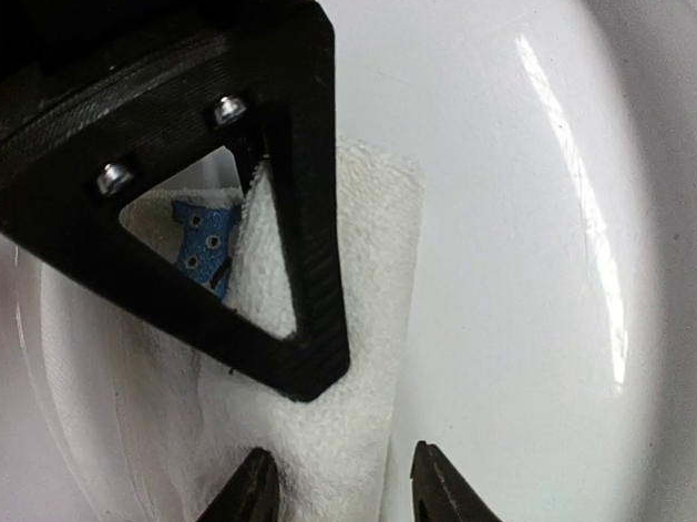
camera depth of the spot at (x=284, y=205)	7.0 centimeters.
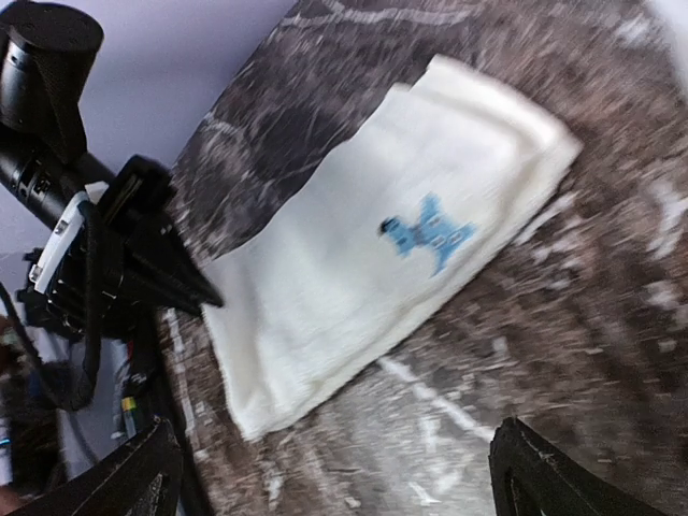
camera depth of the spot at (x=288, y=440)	22.3 centimeters.
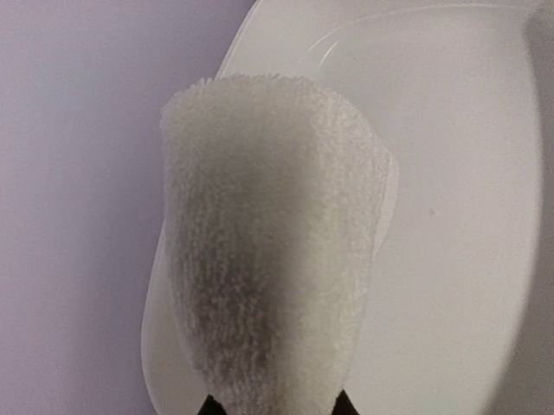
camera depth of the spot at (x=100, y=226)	22.0 centimeters.
